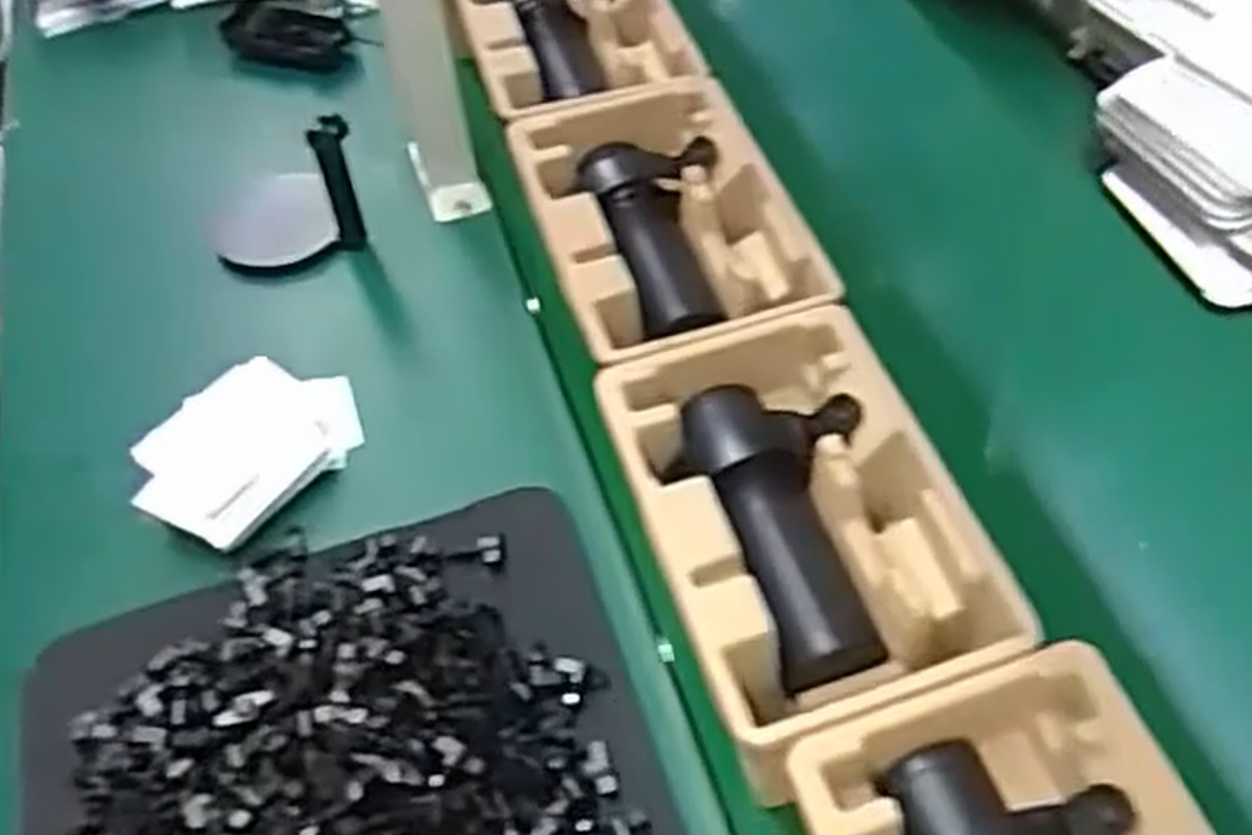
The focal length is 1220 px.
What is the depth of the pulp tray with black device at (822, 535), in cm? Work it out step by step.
Endpoints: (696, 336), (893, 691)
True size ≈ 20.4 cm
Apparent size = √((893 − 696)² + (691 − 336)²) = 406 px
Distance = focal length × true size ÷ apparent size = 1220 × 20.4 ÷ 406 = 61.3 cm
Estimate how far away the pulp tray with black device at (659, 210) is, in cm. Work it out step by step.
Endpoints: (540, 245), (778, 178)
True size ≈ 15.5 cm
Apparent size = √((778 − 540)² + (245 − 178)²) = 247 px
Distance = focal length × true size ÷ apparent size = 1220 × 15.5 ÷ 247 = 76.6 cm
